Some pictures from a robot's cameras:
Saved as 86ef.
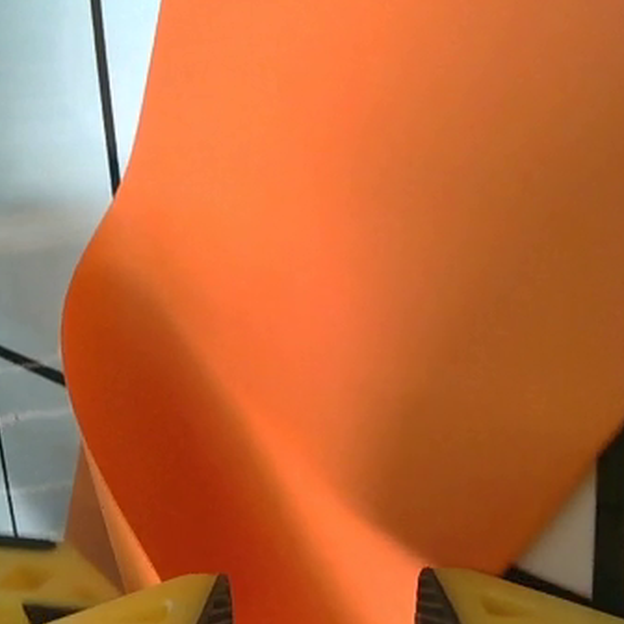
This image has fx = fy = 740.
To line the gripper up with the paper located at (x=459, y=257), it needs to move 1.5 cm to the right.
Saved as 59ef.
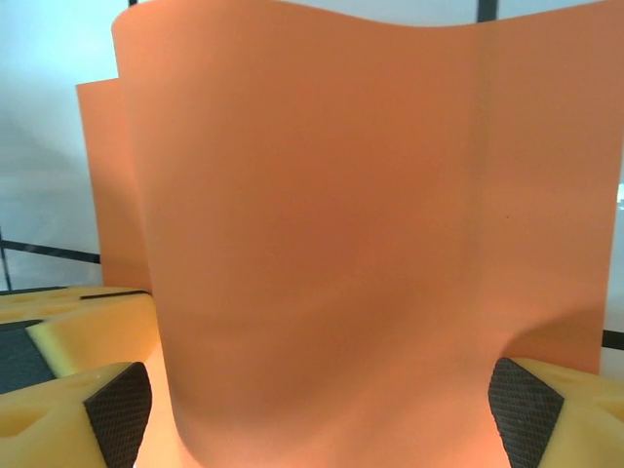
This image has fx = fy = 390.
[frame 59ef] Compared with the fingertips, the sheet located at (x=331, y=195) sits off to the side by 0.3 cm to the right.
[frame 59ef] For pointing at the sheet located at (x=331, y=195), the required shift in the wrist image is up.
